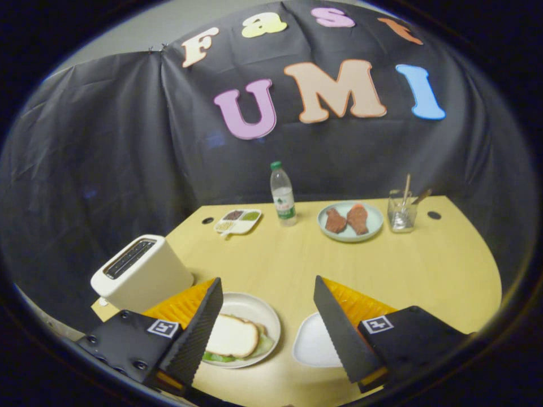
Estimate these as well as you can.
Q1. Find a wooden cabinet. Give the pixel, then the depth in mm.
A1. I'd need a view that shows the wooden cabinet, and this one doesn't.

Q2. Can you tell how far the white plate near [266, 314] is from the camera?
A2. Around 290 millimeters.

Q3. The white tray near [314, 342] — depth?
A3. Approximately 227 millimeters.

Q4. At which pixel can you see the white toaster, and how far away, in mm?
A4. [141, 274], 267 millimeters

